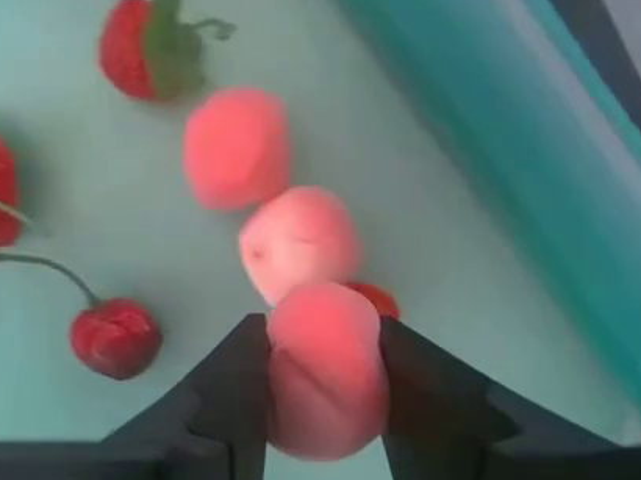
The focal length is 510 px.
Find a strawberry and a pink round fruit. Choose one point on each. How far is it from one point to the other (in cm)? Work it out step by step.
Strawberry: at (147, 44), depth ~ 13.3 cm
Pink round fruit: at (324, 368), depth ~ 8.9 cm
Offset across the image ~ 8.6 cm
Depth offset = 13.3 - 8.9 = 4.4 cm
Straight-line distance = sqrt(offset across the image**2 + depth offset**2) = sqrt(8.6**2 + 4.4**2) = 9.7 cm
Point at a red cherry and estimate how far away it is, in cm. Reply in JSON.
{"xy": [116, 336], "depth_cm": 14.2}
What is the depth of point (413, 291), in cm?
14.9
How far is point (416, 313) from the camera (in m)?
0.150
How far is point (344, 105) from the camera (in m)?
0.144
